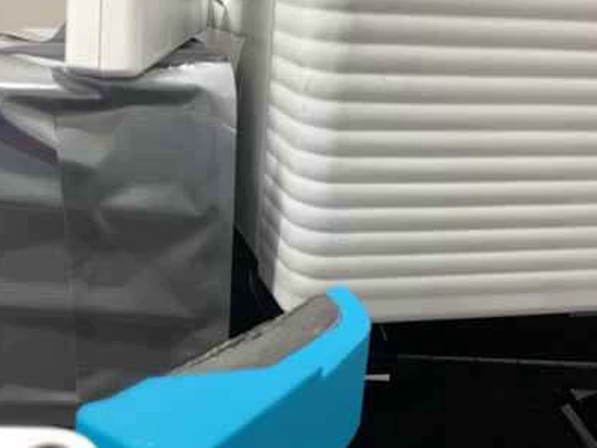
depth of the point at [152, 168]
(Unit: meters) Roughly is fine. It's about 0.19m away.
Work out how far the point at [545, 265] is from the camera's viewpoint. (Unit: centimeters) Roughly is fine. Depth: 21cm.
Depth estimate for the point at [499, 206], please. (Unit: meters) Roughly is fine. Somewhere near 0.20m.
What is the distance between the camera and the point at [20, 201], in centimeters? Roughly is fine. I'd say 19cm.
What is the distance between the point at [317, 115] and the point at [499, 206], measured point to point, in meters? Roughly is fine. Straight line: 0.06m.
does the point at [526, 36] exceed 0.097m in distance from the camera Yes
